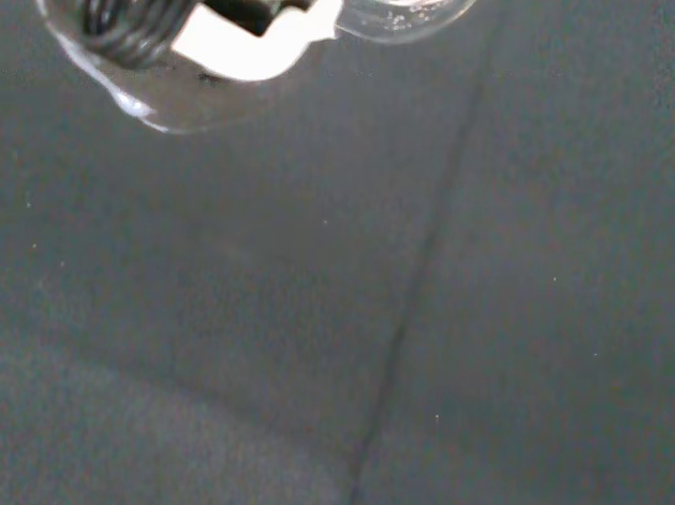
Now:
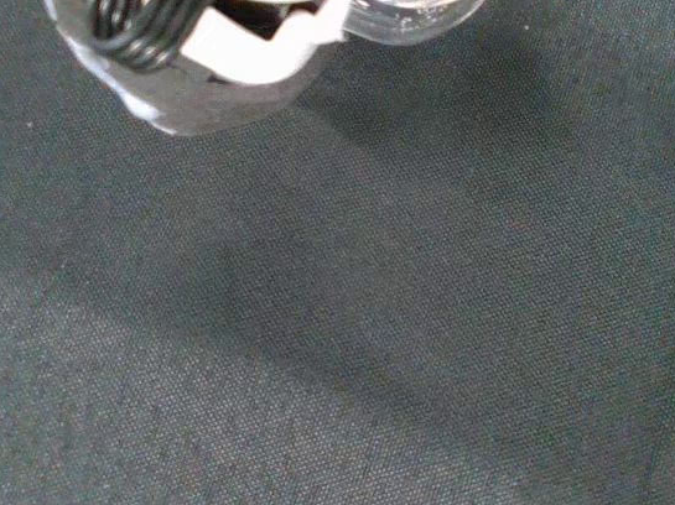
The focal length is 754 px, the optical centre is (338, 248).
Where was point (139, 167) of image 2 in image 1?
[127, 291]
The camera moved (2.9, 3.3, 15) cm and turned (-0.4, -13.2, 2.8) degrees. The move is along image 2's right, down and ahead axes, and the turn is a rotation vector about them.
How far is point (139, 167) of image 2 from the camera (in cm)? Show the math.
Same point in image 1: (127, 291)
Lens distortion: small
Corrected for the turn = (127, 291) rotated by (0.4, 13.2, -2.8) degrees = (308, 290)
Disparity in x = 308 - 139 = 169 px
Pixels from centre = 308 - 338 = -30 px
Depth = (focal length × move right - pixels from centre × move ahead) / disparity = (754 × 2.9 - (-30) × 15) / 169 = (2186.6 - (-450)) / 169 = 2636.6 / 169 = 15.6 cm
